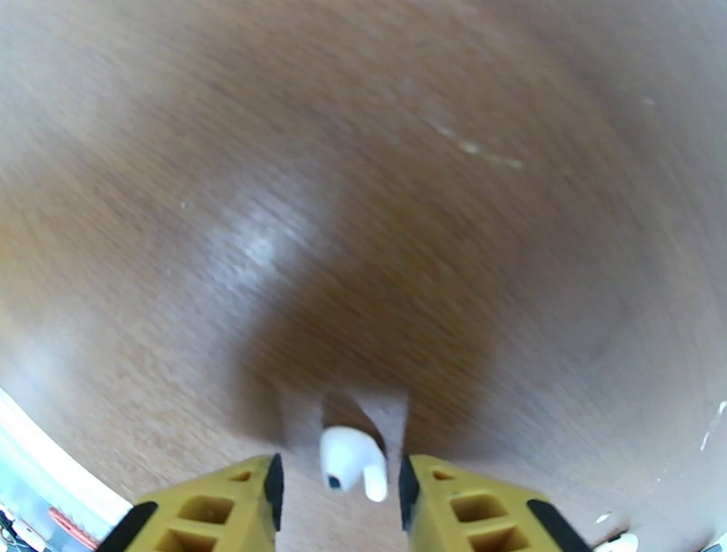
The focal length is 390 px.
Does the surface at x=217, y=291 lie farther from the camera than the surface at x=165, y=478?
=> No.
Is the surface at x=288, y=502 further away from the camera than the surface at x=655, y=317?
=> Yes.
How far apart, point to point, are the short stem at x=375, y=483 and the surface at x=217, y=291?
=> 6.5 centimeters.
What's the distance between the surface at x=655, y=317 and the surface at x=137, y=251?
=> 12.6 centimeters.
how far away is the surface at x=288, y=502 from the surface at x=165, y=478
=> 4.9 centimeters.
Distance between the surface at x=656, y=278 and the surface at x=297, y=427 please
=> 9.7 centimeters.
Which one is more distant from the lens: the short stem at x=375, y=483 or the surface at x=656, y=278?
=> The short stem at x=375, y=483.
